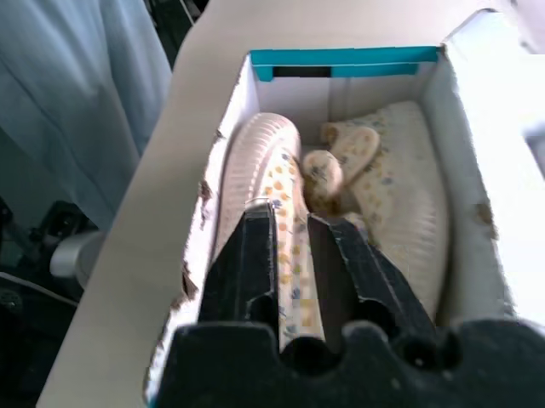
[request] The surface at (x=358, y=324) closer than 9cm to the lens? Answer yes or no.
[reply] yes
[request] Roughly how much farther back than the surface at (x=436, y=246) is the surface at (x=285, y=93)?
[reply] 8.6cm
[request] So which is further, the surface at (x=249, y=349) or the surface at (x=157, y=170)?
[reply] the surface at (x=157, y=170)
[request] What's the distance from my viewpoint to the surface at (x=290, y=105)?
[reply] 25.8cm
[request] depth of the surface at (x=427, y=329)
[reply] 6.7cm
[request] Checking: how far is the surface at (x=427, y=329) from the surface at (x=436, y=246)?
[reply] 11.2cm
